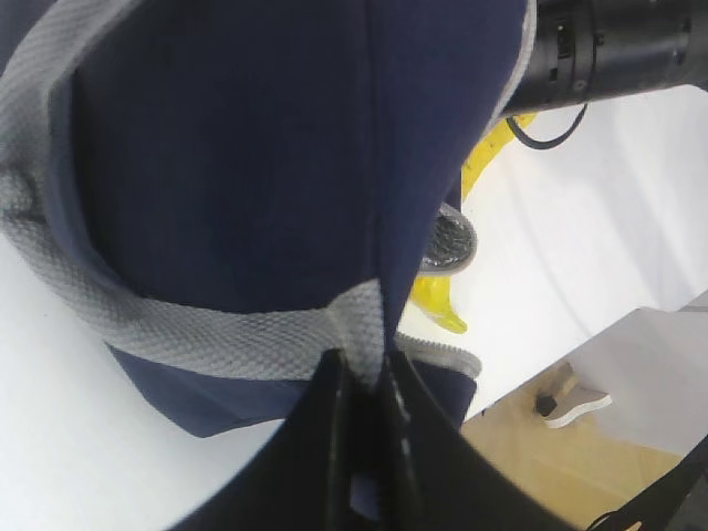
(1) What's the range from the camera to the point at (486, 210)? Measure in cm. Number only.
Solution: 39.5
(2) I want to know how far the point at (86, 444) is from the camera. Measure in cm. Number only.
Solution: 26.5
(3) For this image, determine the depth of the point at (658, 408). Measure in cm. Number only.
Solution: 133.5
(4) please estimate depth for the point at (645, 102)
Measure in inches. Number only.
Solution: 19.4
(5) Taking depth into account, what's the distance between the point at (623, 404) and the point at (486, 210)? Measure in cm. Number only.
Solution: 127.7
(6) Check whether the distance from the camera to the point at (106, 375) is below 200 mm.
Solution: No
